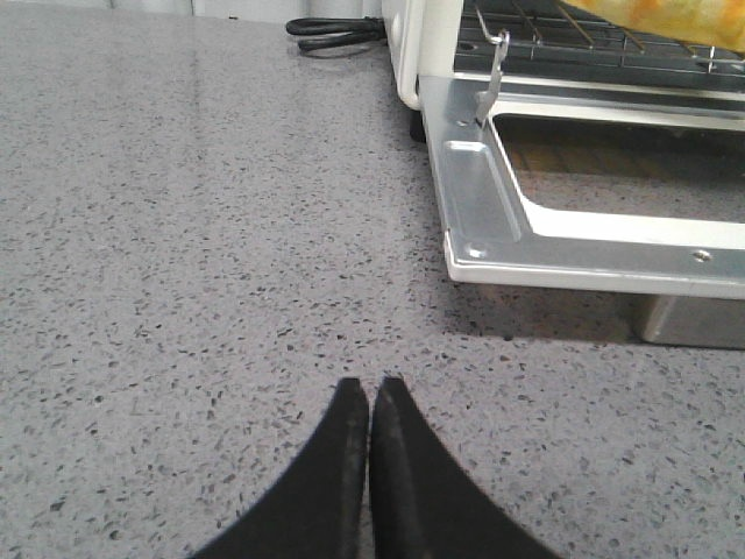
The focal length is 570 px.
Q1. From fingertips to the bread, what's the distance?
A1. 9.4 in

